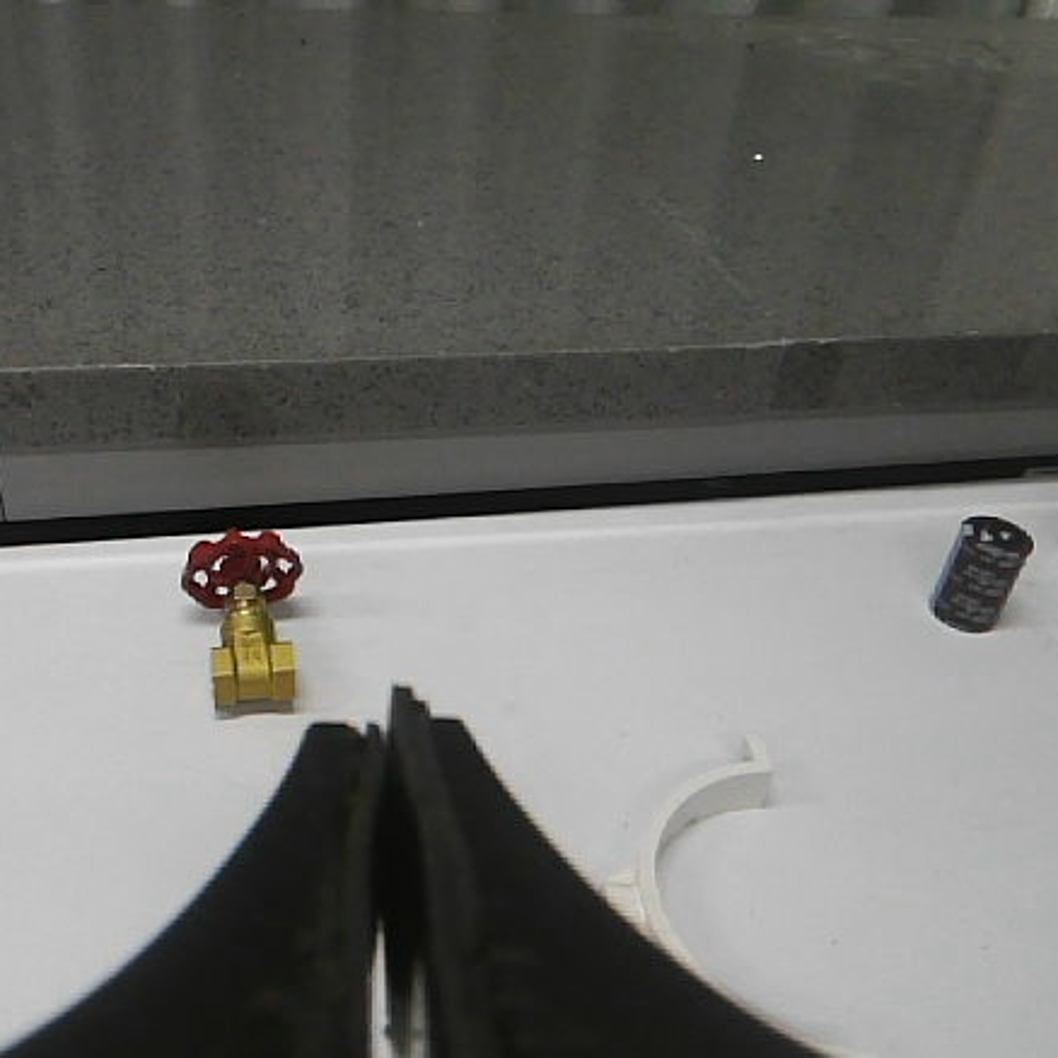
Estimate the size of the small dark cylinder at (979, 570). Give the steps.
True size ≈ 5.2 cm
Edges: (952, 626), (1005, 520)
Size in the image = √((1005 − 952)² + (626 − 520)²) = 119 px
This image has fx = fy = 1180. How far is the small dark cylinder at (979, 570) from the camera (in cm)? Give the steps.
Depth = focal length × true size / size in the image = 1180 × 5.2 / 119 = 51.6 cm
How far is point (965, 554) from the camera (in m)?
0.52
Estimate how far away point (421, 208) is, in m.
0.66
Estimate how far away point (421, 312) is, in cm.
55.8
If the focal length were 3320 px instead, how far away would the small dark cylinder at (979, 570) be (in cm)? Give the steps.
Depth = focal length × true size / size in the image = 3320 × 5.2 / 119 = 145.1 cm
